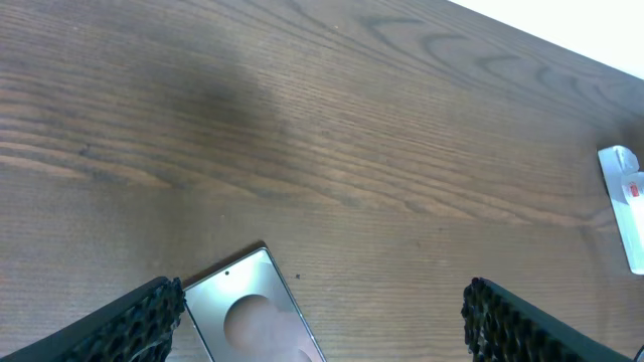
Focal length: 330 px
closer one? pixel column 284, row 321 / pixel column 305, row 33
Out of pixel column 284, row 321 and pixel column 305, row 33, closest to the camera is pixel column 284, row 321.
Camera-to-pixel column 36, row 255 range? Roughly is fine.
The camera depth at pixel column 36, row 255 is 0.23 m.
Say the depth of pixel column 398, row 309. Roughly is fine.
The z-distance from the camera to pixel column 398, row 309 is 0.33 m.
Pixel column 100, row 130 — depth? Roughly is fine.
In this image, the depth of pixel column 100, row 130 is roughly 0.27 m.
What distance is pixel column 94, row 215 from the camera at? Roughly is fine.
The distance from the camera to pixel column 94, row 215 is 0.25 m.
